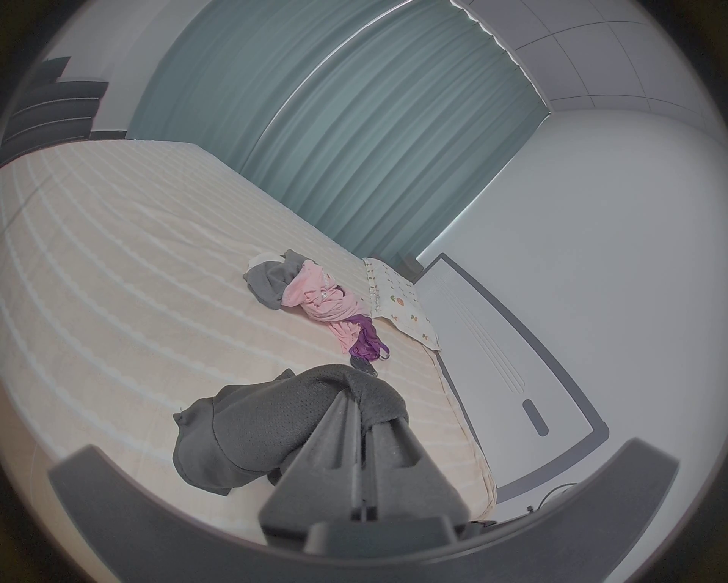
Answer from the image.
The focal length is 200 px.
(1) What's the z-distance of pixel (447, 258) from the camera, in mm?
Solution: about 1407mm
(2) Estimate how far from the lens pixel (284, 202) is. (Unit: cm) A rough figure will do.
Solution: about 148cm
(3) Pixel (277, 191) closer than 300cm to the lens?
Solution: yes
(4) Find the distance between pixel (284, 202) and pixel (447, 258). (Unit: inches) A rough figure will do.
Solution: about 54in
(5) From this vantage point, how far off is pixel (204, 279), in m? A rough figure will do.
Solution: about 0.38m
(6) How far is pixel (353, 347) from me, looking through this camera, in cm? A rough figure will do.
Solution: about 59cm
